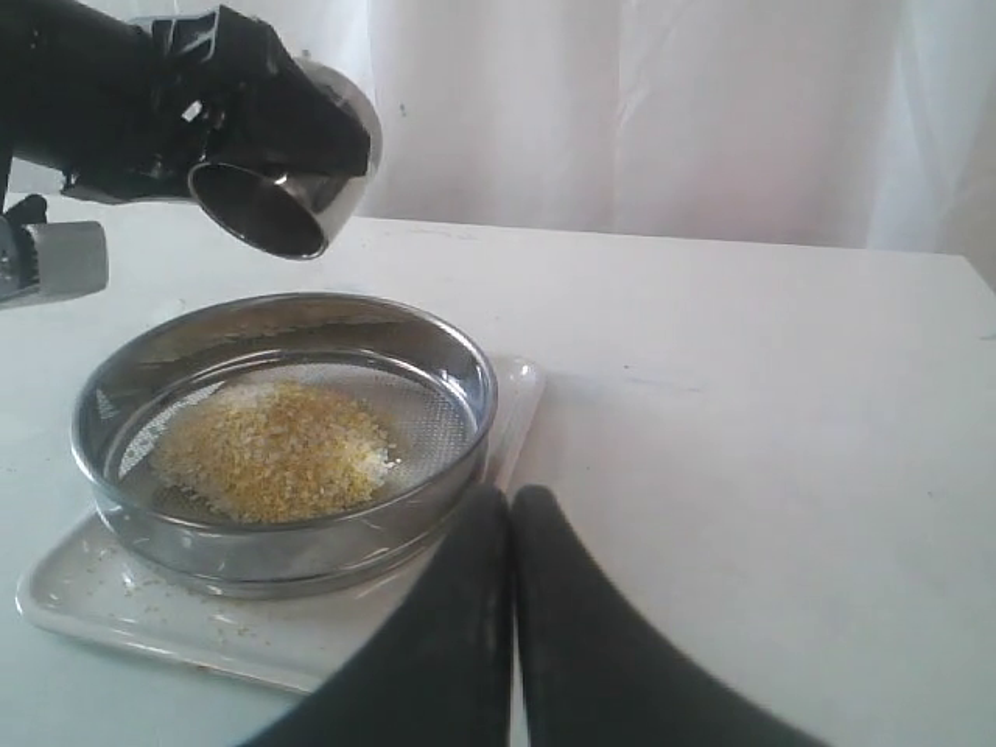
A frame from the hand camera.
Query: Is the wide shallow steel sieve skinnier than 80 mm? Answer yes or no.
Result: no
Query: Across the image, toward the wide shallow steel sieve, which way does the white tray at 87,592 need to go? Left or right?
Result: right
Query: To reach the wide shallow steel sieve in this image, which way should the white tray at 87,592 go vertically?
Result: up
